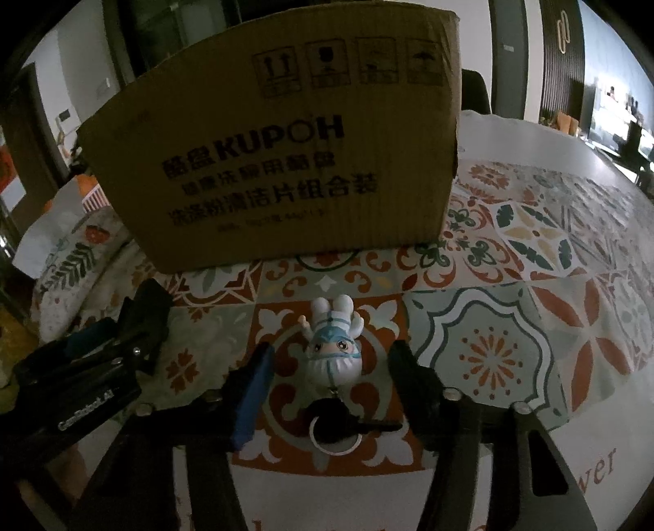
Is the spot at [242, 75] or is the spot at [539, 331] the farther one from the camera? The spot at [539, 331] sits farther back.
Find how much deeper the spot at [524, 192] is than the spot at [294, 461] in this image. I'd say 0.104 m.
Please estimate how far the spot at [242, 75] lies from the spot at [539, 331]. roughly 0.208 m
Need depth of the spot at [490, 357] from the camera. 0.111 m.
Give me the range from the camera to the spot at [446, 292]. Around 0.141 m.
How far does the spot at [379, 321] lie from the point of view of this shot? I'd say 0.137 m.
